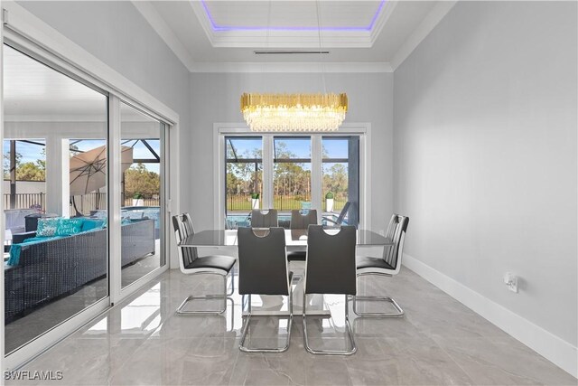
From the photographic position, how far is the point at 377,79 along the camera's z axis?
5.05 metres

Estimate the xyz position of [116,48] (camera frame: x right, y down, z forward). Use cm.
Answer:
(-161, -136, 283)

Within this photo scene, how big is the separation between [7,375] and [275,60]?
4.67 m

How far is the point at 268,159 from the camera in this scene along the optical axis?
5180 millimetres

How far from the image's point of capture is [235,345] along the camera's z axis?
2271 mm

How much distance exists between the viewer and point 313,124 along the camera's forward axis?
353cm

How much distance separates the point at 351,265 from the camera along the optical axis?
2.29 meters

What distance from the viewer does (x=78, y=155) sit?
2.64 m

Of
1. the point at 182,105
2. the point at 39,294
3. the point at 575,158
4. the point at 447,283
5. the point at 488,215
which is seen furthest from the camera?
the point at 182,105

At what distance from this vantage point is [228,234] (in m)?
3.16

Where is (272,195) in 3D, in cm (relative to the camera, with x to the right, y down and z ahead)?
(-29, 5, 520)

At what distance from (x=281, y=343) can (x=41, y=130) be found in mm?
2393

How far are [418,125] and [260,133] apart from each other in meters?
2.47

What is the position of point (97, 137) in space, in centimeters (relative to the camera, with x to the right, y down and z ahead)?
(-183, -52, 287)

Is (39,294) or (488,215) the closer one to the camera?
(39,294)

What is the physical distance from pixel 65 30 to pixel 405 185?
428 centimetres

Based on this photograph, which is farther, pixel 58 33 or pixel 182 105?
pixel 182 105

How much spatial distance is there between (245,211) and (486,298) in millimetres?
3671

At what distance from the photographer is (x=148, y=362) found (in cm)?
205

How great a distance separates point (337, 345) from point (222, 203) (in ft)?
11.3

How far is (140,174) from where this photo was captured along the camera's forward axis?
3.66m

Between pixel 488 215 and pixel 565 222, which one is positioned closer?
pixel 565 222

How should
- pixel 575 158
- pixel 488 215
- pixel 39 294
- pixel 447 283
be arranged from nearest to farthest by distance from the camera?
1. pixel 575 158
2. pixel 39 294
3. pixel 488 215
4. pixel 447 283
